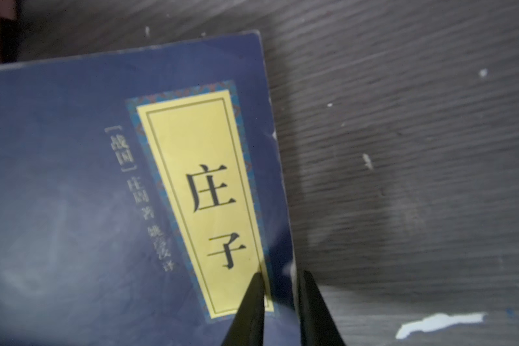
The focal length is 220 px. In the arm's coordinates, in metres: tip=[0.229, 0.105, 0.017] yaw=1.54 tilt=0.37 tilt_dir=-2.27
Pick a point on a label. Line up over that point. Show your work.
Label: pixel (201, 197)
Spot straight below the gripper: (281, 281)
Offset right in the image ≈ -0.028 m
Offset up in the image ≈ 0.038 m
Image right, in the arm's axes = (cos(yaw), sin(yaw)) = (cos(1.54), sin(1.54)) = (0.031, 1.000)
Image up, in the arm's axes = (-sin(yaw), cos(yaw)) = (-1.000, 0.031)
Move = offset right × image right + offset up × image up = -0.028 × (0.031, 1.000) + 0.038 × (-1.000, 0.031) = (-0.039, -0.027) m
Target = tip + move = (0.229, 0.105) + (-0.039, -0.027) = (0.190, 0.078) m
Distance to move = √((-0.039)² + (-0.027)²) = 0.047 m
Lined up before the move (within 0.02 m)? 0.047 ≥ 0.02, so no
